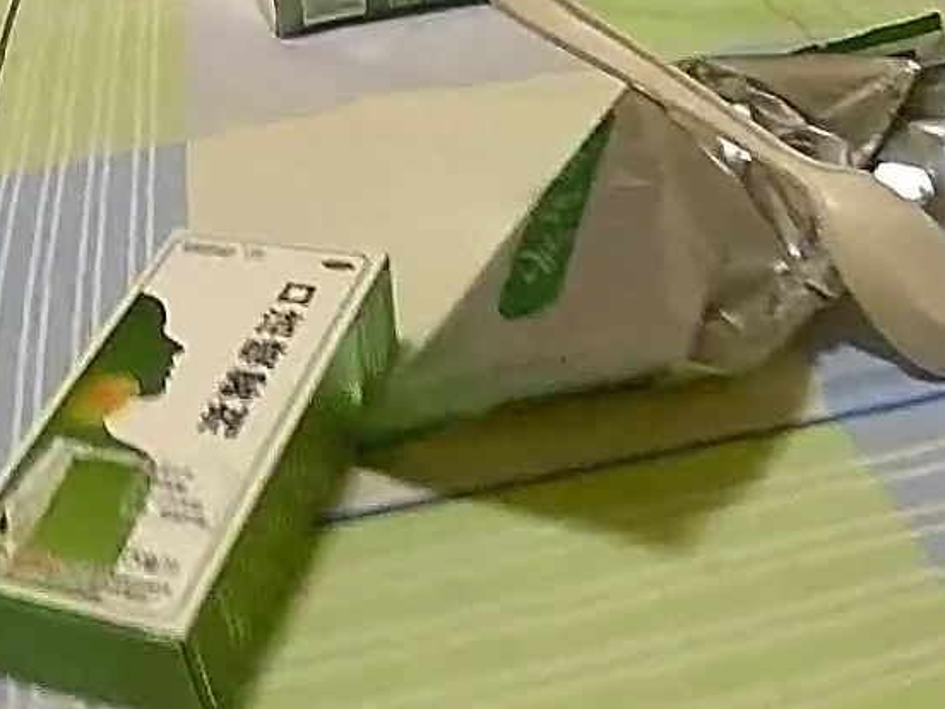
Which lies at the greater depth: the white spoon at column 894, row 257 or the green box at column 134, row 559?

The white spoon.

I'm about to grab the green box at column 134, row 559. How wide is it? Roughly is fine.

About 6 centimeters.

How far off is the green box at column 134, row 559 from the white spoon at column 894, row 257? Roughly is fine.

About 17 centimeters.

